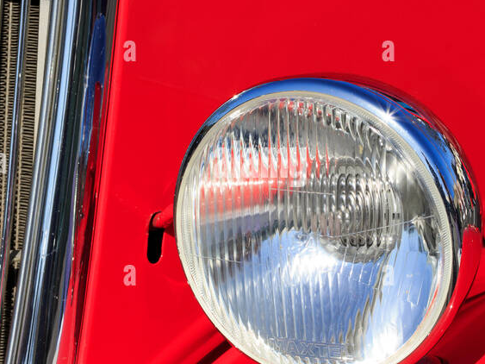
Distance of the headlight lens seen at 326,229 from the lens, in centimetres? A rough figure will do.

I'd say 86 cm.

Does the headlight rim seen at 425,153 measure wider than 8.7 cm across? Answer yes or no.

Yes

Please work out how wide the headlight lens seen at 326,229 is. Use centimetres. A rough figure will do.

The headlight lens seen at 326,229: about 18 cm.

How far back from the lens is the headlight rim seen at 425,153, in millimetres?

It's 839 mm away.

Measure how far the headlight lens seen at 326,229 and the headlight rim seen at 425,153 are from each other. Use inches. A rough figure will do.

Somewhere around 3 in.

